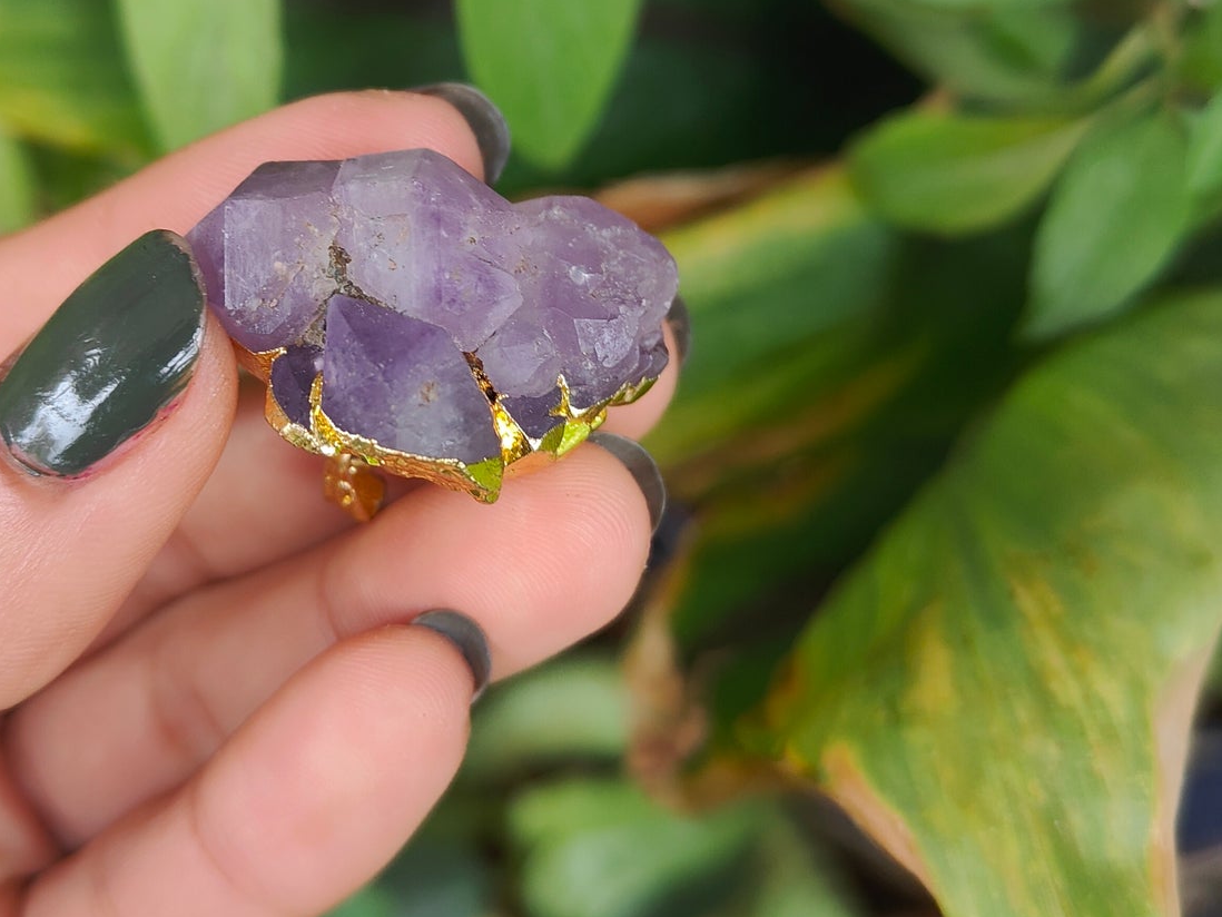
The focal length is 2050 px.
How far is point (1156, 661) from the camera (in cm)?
15.9
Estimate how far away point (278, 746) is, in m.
0.159
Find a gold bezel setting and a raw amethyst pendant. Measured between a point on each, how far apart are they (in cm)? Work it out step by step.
Gold bezel setting: pixel (406, 465), depth ≈ 15.3 cm
Raw amethyst pendant: pixel (433, 315), depth ≈ 14.8 cm
Gap in the image plane ≈ 1.1 cm
Depth gap = 15.3 - 14.8 = 0.5 cm
Straight-line distance = √(gap in the image plane² + depth gap²) = √(1.1² + 0.5²) = 1.2 cm
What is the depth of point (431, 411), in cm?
14.7
